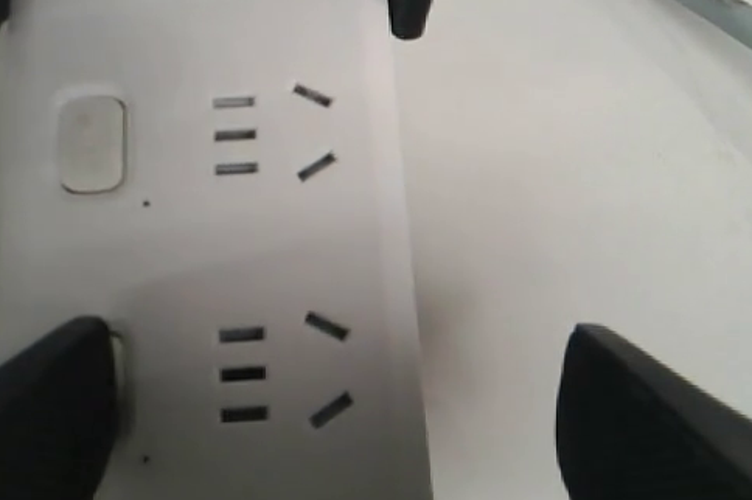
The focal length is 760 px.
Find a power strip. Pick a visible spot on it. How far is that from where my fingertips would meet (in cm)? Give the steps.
Where the fingertips would meet: pixel (337, 417), depth ≈ 12.0 cm
Power strip: pixel (202, 196), depth ≈ 12.2 cm
Ahead = object depth - fingertip depth = 12.2 - 12.0 = 0.2 cm
Right of the fingertips ≈ -2.1 cm
Down from the fingertips ≈ -3.5 cm
Straight-line distance = √(ahead² + right² + down²) = √(0.2² + (-2.1)² + (-3.5)²) = 4.1 cm
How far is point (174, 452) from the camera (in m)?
0.112
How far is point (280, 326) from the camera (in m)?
0.117
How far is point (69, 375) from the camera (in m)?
0.097
